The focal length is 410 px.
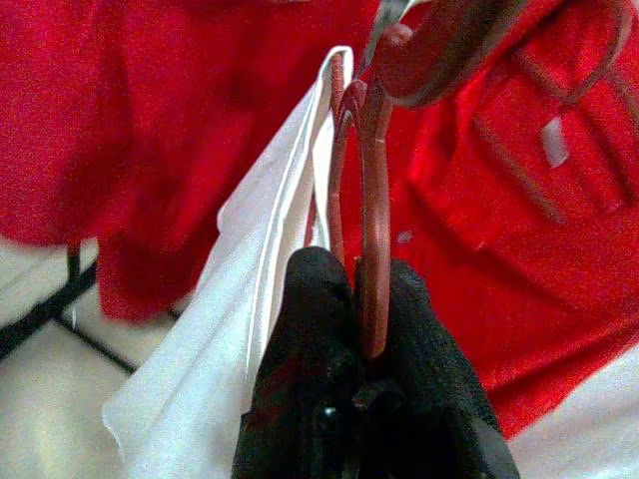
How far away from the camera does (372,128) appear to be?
0.228 feet

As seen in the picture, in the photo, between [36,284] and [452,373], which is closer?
[452,373]

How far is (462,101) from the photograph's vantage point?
0.304 m

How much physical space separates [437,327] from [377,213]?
0.021 m

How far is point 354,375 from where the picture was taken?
6.1cm

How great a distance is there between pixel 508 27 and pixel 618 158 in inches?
9.24

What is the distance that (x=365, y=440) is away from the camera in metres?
0.060

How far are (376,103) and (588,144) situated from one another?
0.241m

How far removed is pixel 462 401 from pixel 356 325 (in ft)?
0.065

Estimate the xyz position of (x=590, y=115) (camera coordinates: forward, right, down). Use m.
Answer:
(0.252, 0.170, -0.076)

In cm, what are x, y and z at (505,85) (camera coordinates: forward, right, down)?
(29.1, 13.4, -10.9)

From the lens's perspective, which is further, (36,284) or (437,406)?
(36,284)

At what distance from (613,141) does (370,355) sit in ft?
0.843

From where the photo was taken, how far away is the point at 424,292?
2.90 inches

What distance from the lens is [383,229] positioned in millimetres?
68

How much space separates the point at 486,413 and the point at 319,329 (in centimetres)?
2.7

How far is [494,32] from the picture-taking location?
6.0 cm

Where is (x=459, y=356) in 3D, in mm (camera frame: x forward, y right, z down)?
(63, 22, 19)

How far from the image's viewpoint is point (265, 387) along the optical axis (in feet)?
0.204

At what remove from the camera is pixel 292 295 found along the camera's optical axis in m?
0.074
